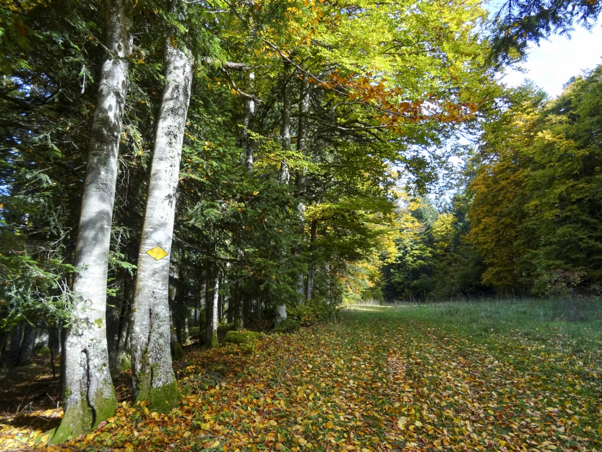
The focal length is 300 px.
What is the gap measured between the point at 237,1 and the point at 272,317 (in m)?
9.77

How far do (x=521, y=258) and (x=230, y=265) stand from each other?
17.5 m

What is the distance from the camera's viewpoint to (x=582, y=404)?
4.52m

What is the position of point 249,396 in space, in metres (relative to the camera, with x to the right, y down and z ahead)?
(-0.84, 2.76, 4.93)

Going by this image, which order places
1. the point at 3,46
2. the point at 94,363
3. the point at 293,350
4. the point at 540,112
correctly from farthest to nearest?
1. the point at 540,112
2. the point at 293,350
3. the point at 94,363
4. the point at 3,46

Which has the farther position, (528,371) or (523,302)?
(523,302)

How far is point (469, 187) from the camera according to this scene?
2288 cm

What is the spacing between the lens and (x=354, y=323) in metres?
11.5

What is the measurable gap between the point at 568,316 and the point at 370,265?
571 inches

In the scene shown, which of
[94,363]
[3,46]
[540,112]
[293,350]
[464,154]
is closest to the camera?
[3,46]

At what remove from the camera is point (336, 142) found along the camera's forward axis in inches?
496

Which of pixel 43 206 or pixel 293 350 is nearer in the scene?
pixel 43 206

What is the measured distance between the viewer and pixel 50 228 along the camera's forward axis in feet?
16.8

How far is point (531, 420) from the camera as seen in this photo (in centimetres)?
421

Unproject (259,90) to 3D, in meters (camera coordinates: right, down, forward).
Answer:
(-1.64, -5.38, 12.07)

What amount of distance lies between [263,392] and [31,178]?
5186 mm

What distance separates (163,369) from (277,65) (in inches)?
338

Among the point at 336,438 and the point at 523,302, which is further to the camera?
the point at 523,302

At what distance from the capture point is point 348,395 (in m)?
5.11

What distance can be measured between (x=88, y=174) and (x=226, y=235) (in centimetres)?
352

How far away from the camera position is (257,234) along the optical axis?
24.2 ft

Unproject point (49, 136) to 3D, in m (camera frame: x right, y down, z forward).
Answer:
(-4.16, -1.49, 5.03)

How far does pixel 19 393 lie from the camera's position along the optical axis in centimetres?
830
